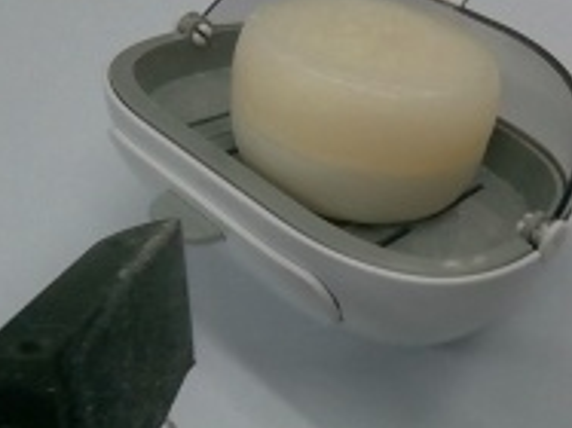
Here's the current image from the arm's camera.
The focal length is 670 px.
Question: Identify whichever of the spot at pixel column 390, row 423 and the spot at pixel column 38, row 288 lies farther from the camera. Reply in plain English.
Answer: The spot at pixel column 38, row 288 is further away.

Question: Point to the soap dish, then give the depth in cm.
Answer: column 353, row 249, 13.6 centimetres

